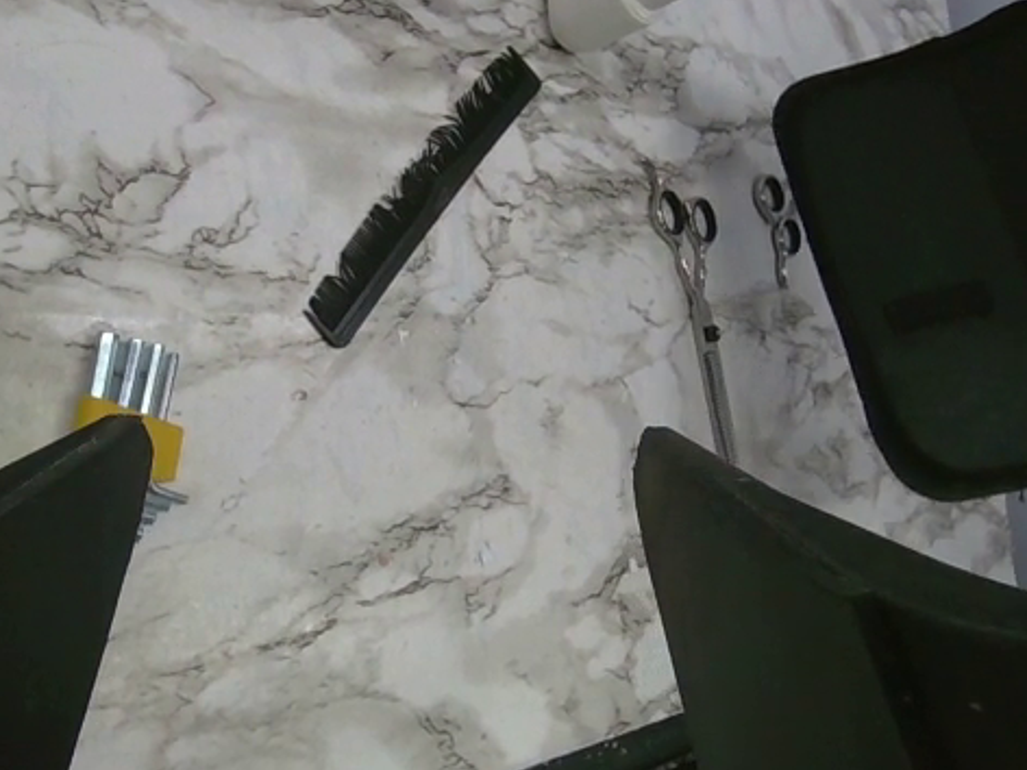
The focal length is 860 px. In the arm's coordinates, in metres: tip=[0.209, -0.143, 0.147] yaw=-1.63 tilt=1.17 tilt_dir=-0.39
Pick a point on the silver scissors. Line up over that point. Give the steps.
Silver scissors: at (686, 222)
Spot straight below the gripper: (117, 469)
Error right in the picture ≈ 0.292 m
Error up in the picture ≈ 0.136 m
Picture right, in the arm's axes = (cos(yaw), sin(yaw)) = (cos(-1.63), sin(-1.63)) = (-0.059, -0.998)
Picture up, in the arm's axes = (-sin(yaw), cos(yaw)) = (0.998, -0.059)
Move = error right × picture right + error up × picture up = 0.292 × (-0.059, -0.998) + 0.136 × (0.998, -0.059) = (0.119, -0.299) m
New position = tip + move = (0.209, -0.143) + (0.119, -0.299) = (0.328, -0.442) m
Distance to move = √(0.119² + (-0.299)²) = 0.322 m
Lined up already (within 0.02 m)? 0.322 ≥ 0.02, so no
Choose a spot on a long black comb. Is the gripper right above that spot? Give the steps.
Long black comb: at (401, 220)
Spot straight below the gripper: (117, 469)
Error right in the picture ≈ 0.103 m
Error up in the picture ≈ 0.098 m
Picture right, in the arm's axes = (cos(yaw), sin(yaw)) = (cos(-1.63), sin(-1.63)) = (-0.059, -0.998)
Picture up, in the arm's axes = (-sin(yaw), cos(yaw)) = (0.998, -0.059)
Move = error right × picture right + error up × picture up = 0.103 × (-0.059, -0.998) + 0.098 × (0.998, -0.059) = (0.092, -0.109) m
New position = tip + move = (0.209, -0.143) + (0.092, -0.109) = (0.301, -0.252) m
Distance to move = √(0.092² + (-0.109)²) = 0.143 m
Lined up (within 0.02 m)? 0.143 ≥ 0.02, so no
